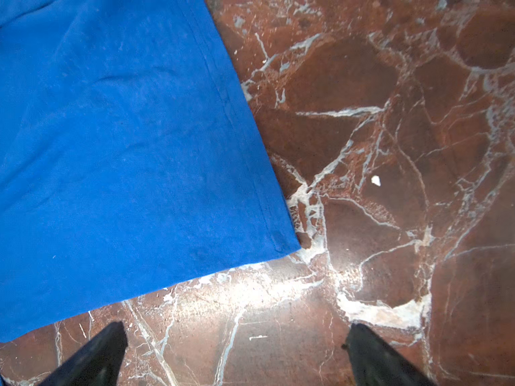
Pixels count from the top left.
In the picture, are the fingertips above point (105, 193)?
No
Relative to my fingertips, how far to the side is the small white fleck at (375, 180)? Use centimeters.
Right 10.4 centimeters
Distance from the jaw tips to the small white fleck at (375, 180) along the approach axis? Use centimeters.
9.0 centimeters
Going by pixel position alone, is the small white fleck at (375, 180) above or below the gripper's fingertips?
Above
